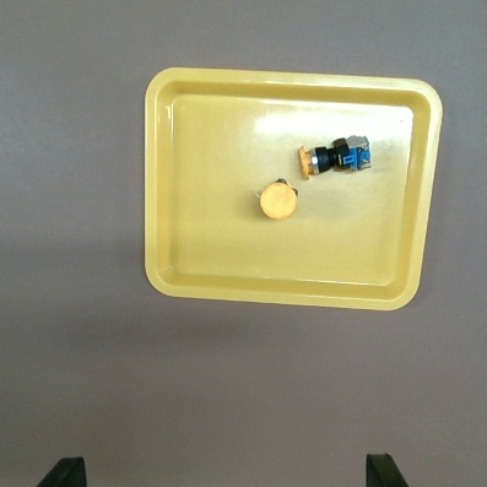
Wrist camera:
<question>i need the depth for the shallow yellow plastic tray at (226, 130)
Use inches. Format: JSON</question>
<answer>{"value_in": 22.1}</answer>
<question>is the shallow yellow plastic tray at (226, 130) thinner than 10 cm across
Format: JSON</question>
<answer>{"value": false}</answer>
